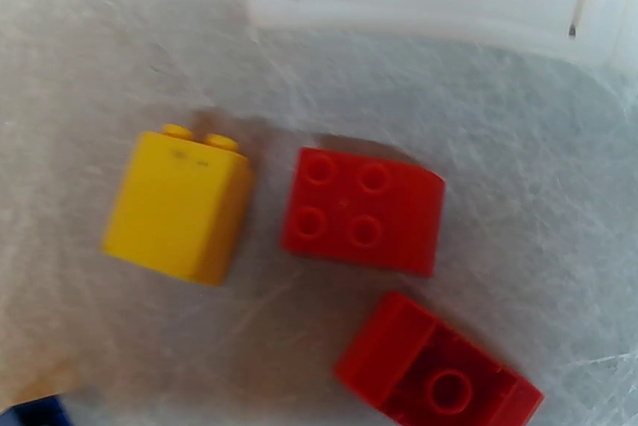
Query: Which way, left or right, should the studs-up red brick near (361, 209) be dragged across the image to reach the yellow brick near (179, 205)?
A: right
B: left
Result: B: left
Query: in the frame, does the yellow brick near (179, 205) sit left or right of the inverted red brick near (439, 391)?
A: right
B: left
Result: B: left
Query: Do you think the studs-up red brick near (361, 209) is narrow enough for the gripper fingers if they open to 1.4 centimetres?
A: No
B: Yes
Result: A: No
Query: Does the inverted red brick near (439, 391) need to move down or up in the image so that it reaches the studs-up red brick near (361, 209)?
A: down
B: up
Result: B: up
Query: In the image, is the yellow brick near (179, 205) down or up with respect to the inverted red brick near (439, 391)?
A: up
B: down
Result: A: up
